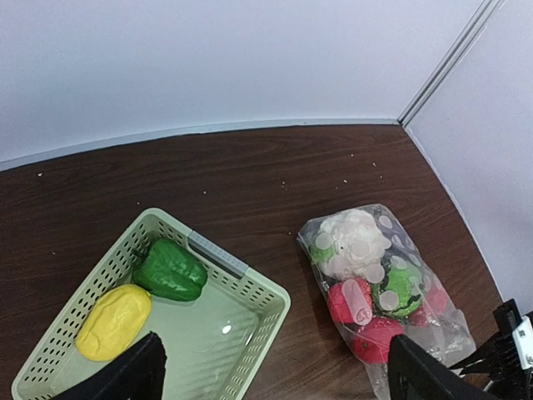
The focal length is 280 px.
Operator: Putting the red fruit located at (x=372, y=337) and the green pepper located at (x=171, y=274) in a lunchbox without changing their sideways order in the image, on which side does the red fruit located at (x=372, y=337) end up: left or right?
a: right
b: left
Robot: a
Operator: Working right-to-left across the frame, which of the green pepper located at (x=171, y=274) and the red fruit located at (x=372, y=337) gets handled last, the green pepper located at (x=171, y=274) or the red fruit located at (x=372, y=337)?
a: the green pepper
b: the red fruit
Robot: a
